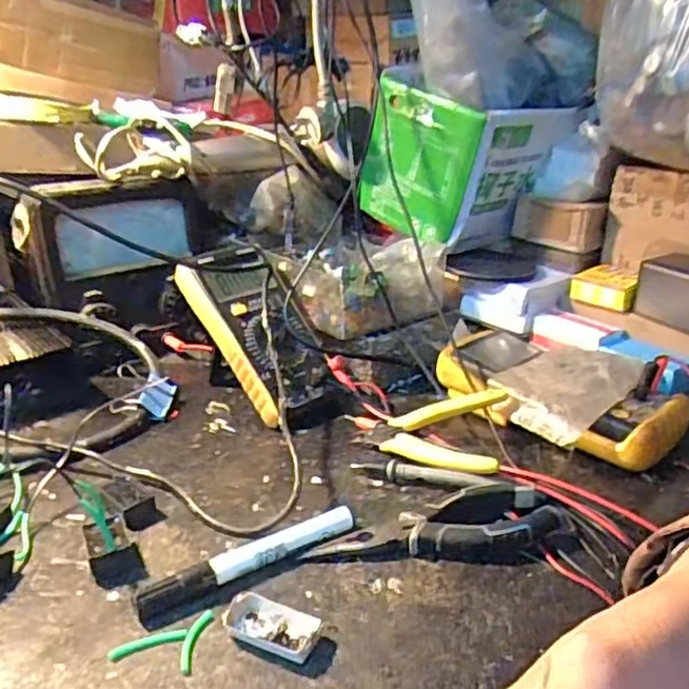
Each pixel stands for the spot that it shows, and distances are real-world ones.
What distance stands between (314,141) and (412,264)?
158mm

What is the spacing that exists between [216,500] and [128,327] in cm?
27.5

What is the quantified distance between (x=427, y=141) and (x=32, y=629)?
51.0 cm

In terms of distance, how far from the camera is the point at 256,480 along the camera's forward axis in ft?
1.600

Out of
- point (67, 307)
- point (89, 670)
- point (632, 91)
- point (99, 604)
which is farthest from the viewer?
point (67, 307)

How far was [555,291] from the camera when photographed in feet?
2.073

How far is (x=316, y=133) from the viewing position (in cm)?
65.4

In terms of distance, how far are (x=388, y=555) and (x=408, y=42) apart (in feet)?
1.995

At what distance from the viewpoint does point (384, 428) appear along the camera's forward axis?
53.2 cm

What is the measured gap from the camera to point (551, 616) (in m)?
0.363

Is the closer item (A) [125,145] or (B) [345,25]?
(A) [125,145]

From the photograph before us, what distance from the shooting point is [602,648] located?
20.1cm

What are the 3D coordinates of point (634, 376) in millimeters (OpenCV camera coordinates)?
(227, 25, 523)

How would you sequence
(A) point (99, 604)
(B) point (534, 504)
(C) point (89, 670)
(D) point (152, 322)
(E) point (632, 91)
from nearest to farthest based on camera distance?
1. (C) point (89, 670)
2. (A) point (99, 604)
3. (B) point (534, 504)
4. (E) point (632, 91)
5. (D) point (152, 322)

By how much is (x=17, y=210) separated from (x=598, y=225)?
0.547 metres

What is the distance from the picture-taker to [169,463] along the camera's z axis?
1.668 ft

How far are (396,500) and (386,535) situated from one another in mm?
54

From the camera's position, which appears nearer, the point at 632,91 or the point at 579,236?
the point at 632,91

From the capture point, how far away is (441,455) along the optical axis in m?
0.481

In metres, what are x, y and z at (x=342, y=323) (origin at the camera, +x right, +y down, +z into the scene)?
(-0.001, -0.018, 0.593)

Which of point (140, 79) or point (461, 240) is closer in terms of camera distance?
point (461, 240)

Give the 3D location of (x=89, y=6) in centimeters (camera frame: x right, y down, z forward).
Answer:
(-27.8, -36.8, 72.8)

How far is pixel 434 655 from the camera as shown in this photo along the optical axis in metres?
0.336
